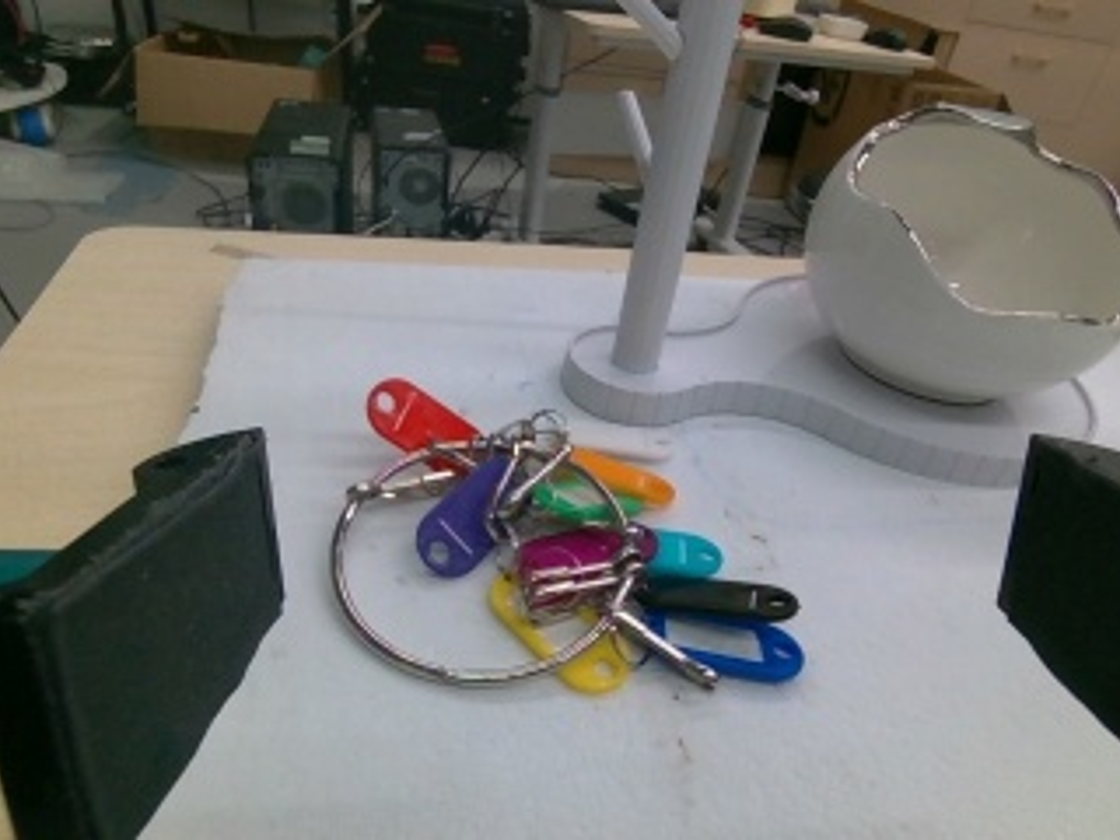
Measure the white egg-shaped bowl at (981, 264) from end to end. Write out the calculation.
Physical size ≈ 12.7 cm
Edges: (838, 168), (1102, 360)
Size in pixels = √((1102 − 838)² + (360 − 168)²) = 326 px
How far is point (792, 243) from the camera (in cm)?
240.9
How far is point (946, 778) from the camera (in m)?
0.197
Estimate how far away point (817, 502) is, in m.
0.285
